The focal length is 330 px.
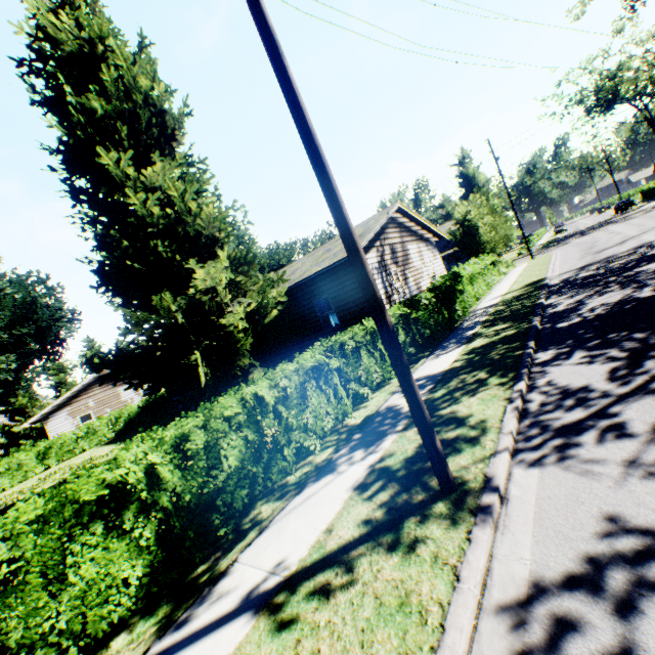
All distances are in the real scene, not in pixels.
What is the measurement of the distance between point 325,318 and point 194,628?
23716 mm

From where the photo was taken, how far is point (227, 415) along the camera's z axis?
5.91 meters

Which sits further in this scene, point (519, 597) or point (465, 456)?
point (465, 456)

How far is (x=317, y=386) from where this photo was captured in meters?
7.92

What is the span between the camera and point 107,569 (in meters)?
4.06

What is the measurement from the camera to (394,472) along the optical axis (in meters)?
5.14

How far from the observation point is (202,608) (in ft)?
12.9

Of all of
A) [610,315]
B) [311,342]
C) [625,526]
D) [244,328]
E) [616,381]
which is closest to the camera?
[625,526]

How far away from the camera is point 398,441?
6.09 metres

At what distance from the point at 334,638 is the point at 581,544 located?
7.86 feet

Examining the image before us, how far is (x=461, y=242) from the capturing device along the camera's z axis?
24.5 metres

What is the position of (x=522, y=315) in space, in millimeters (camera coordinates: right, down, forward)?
(6921, -418, 11625)

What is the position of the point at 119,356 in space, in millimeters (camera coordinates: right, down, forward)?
(-8396, 1176, 13203)

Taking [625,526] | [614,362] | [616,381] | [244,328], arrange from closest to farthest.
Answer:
1. [625,526]
2. [616,381]
3. [614,362]
4. [244,328]

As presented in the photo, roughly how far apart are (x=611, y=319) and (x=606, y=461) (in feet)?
19.7

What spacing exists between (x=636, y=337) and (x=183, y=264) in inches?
545

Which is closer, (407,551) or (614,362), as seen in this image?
(407,551)

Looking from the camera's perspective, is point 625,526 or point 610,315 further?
point 610,315

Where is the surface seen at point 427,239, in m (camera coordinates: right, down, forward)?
(6.26, -5.49, 20.53)

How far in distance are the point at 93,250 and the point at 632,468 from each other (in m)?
17.5

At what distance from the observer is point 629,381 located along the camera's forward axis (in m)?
5.21

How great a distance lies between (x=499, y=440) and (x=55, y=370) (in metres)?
61.2

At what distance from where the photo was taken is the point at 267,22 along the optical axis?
12.8ft
